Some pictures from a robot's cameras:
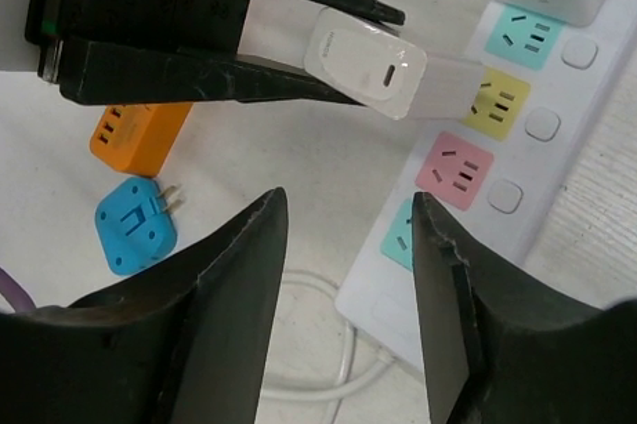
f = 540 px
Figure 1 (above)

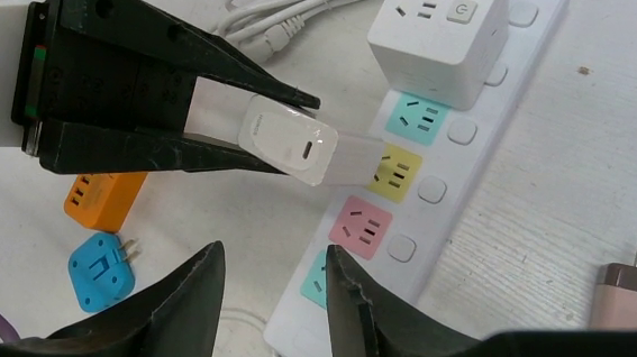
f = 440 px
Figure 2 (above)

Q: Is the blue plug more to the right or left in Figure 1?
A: Left.
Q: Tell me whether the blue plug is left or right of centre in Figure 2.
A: Left.
